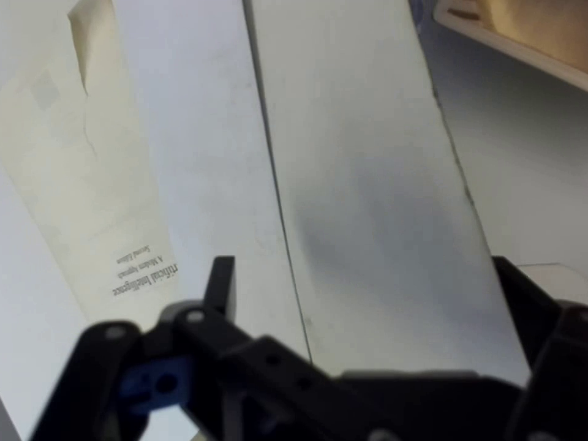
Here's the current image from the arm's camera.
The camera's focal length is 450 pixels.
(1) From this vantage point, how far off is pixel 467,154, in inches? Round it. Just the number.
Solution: 9
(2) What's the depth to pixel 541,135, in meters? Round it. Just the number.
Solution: 0.22
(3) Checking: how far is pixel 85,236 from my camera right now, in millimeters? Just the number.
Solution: 337
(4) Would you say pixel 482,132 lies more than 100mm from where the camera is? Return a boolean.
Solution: True
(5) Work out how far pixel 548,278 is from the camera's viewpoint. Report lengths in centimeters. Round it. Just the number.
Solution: 24
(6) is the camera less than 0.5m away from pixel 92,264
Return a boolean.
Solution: True
